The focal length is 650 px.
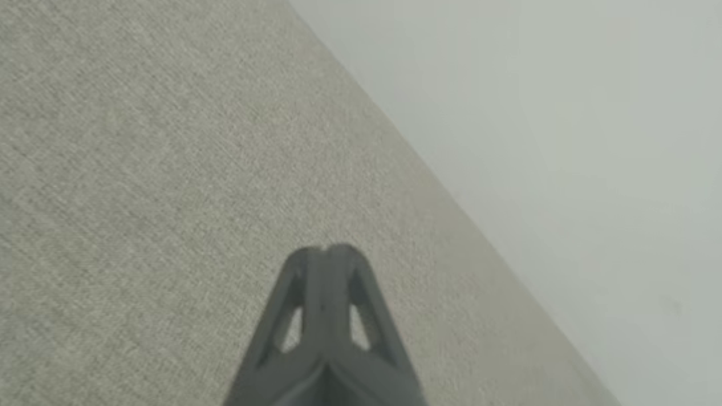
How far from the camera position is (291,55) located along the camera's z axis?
368 mm

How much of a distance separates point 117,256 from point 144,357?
0.03m

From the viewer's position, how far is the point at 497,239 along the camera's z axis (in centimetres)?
74.2

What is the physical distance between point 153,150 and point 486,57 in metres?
0.45

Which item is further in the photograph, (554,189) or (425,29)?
(554,189)

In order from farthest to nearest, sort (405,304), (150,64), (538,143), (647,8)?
(538,143) → (647,8) → (405,304) → (150,64)

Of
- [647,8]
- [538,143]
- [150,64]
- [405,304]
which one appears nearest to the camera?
[150,64]

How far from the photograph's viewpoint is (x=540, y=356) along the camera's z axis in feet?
1.43

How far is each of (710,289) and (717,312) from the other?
37 millimetres

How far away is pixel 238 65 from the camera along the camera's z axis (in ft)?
1.03

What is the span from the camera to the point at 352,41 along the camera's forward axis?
63.2 centimetres

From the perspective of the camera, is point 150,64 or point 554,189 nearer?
point 150,64

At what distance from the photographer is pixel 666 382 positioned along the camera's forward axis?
837 mm

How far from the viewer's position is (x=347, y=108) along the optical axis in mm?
390

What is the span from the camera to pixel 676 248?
0.72 meters

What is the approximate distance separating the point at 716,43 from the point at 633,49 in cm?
7.0

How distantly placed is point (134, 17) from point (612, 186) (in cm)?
55.1

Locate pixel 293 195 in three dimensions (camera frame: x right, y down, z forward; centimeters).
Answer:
(-3.0, -0.3, 29.5)

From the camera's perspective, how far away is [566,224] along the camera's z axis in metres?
0.72

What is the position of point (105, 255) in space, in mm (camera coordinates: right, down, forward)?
(-80, 16, 201)

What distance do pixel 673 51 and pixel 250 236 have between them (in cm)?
49.5

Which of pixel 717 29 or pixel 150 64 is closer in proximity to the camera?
pixel 150 64

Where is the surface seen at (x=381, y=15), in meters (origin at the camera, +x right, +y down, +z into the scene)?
(0.020, -0.177, 0.615)
